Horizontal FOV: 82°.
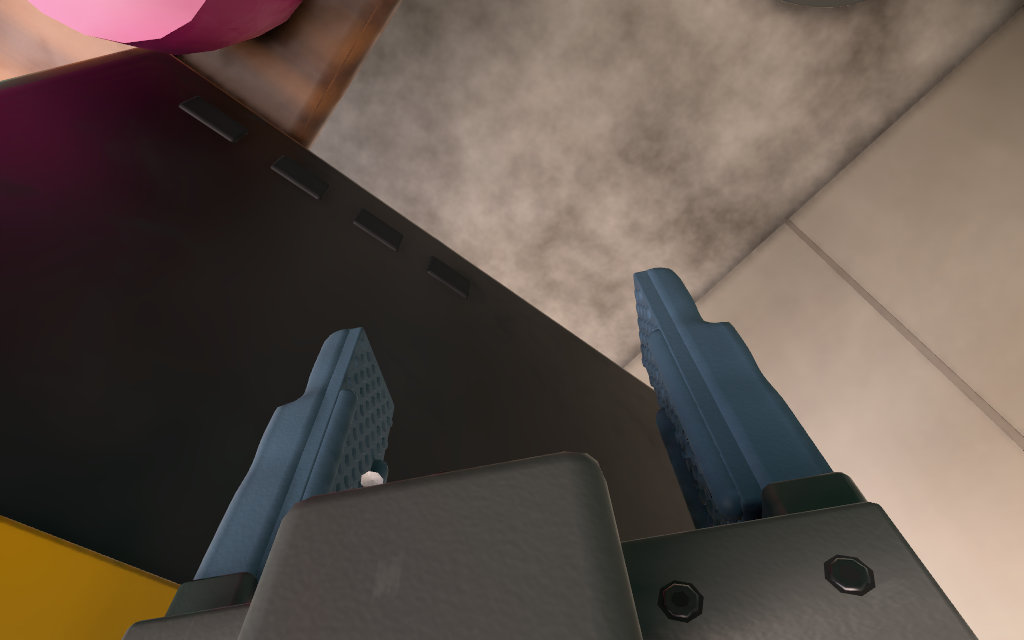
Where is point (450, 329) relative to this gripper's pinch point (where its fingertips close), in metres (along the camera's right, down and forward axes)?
(-0.032, -0.001, 0.156)

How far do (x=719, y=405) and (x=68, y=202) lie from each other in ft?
0.732

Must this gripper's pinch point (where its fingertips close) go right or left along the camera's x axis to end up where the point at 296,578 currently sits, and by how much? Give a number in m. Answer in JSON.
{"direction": "left", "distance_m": 0.017}

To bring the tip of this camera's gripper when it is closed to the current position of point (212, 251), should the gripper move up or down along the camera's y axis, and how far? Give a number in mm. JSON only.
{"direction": "up", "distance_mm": 34}

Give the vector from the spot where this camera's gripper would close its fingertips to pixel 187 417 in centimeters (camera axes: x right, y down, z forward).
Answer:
(-9.6, 2.3, 1.8)

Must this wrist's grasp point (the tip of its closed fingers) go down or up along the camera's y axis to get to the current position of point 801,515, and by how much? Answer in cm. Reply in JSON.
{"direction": "down", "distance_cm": 1.7}

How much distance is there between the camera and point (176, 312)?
0.201 meters

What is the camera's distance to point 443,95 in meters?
1.034

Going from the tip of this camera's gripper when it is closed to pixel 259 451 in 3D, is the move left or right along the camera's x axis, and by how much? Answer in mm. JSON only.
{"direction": "left", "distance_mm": 49}

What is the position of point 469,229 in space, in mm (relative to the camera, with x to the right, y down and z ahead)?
(-85, -180, 1168)

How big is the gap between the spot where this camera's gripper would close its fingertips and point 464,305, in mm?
189

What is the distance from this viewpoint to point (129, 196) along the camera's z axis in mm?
226

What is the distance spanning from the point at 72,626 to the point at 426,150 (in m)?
1.036

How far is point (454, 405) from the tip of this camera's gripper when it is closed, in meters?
0.118

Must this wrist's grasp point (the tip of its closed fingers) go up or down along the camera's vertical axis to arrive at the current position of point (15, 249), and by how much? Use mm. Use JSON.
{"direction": "up", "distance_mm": 28}

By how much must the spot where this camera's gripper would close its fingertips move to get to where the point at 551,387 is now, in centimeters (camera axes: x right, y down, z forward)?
(2.5, 3.3, 18.6)

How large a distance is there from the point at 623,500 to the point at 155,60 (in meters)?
0.339

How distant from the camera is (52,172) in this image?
209 millimetres

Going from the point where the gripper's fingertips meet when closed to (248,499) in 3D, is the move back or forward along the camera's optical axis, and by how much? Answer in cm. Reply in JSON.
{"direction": "back", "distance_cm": 5.3}

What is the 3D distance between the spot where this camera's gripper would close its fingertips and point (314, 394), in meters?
0.052
